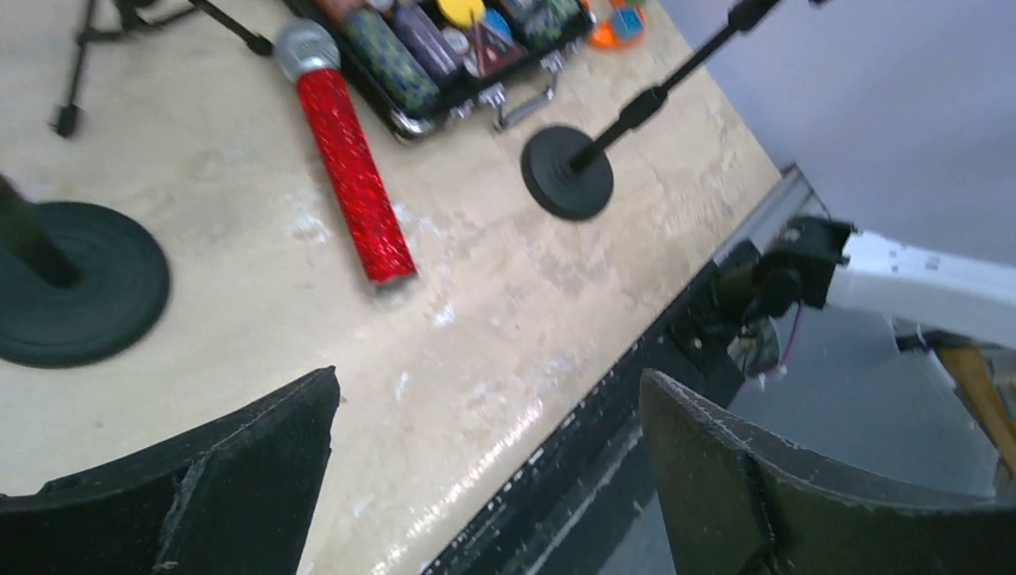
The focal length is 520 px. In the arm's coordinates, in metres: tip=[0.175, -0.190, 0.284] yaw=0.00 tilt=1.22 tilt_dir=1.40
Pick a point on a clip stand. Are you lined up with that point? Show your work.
Clip stand: at (83, 260)
Going straight down, the gripper lands at: (339, 435)
Error right in the picture ≈ -0.174 m
Error up in the picture ≈ 0.100 m
Picture right, in the arm's axes = (cos(yaw), sin(yaw)) = (cos(0.00), sin(0.00)) = (1.000, 0.000)
Picture up, in the arm's axes = (-sin(yaw), cos(yaw)) = (0.000, 1.000)
Move = error right × picture right + error up × picture up = -0.174 × (1.000, 0.000) + 0.100 × (0.000, 1.000) = (-0.174, 0.100) m
Goal = tip + move = (0.175, -0.190) + (-0.174, 0.100) = (0.001, -0.090) m
Length of the move = √((-0.174)² + 0.100²) = 0.201 m
Lined up (within 0.02 m)? 0.201 ≥ 0.02, so no
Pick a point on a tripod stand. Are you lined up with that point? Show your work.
Tripod stand: at (61, 125)
Going straight down, the gripper lands at: (339, 435)
Error right in the picture ≈ -0.208 m
Error up in the picture ≈ 0.194 m
Picture right, in the arm's axes = (cos(yaw), sin(yaw)) = (cos(0.00), sin(0.00)) = (1.000, 0.000)
Picture up, in the arm's axes = (-sin(yaw), cos(yaw)) = (0.000, 1.000)
Move = error right × picture right + error up × picture up = -0.208 × (1.000, 0.000) + 0.194 × (0.000, 1.000) = (-0.208, 0.194) m
Goal = tip + move = (0.175, -0.190) + (-0.208, 0.194) = (-0.033, 0.004) m
Length of the move = √((-0.208)² + 0.194²) = 0.284 m
Lined up (within 0.02 m)? 0.284 ≥ 0.02, so no
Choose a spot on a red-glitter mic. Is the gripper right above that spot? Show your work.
Red-glitter mic: at (304, 44)
Going straight down, the gripper lands at: (339, 435)
Error right in the picture ≈ -0.070 m
Error up in the picture ≈ 0.294 m
Picture right, in the arm's axes = (cos(yaw), sin(yaw)) = (cos(0.00), sin(0.00)) = (1.000, 0.000)
Picture up, in the arm's axes = (-sin(yaw), cos(yaw)) = (0.000, 1.000)
Move = error right × picture right + error up × picture up = -0.070 × (1.000, 0.000) + 0.294 × (0.000, 1.000) = (-0.070, 0.294) m
Goal = tip + move = (0.175, -0.190) + (-0.070, 0.294) = (0.105, 0.104) m
Length of the move = √((-0.070)² + 0.294²) = 0.302 m
Lined up (within 0.02 m)? 0.302 ≥ 0.02, so no
